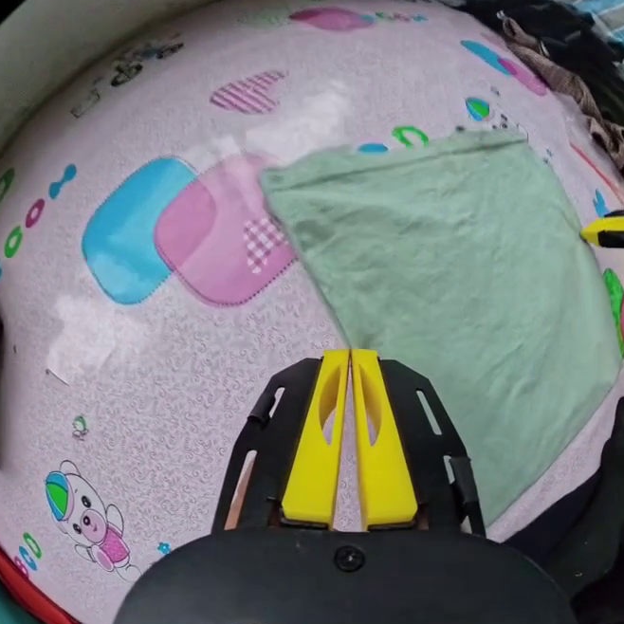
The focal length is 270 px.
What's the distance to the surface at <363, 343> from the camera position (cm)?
21.8 centimetres.
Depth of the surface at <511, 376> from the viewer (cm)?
21.5 centimetres.
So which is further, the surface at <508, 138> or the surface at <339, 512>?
The surface at <508, 138>.
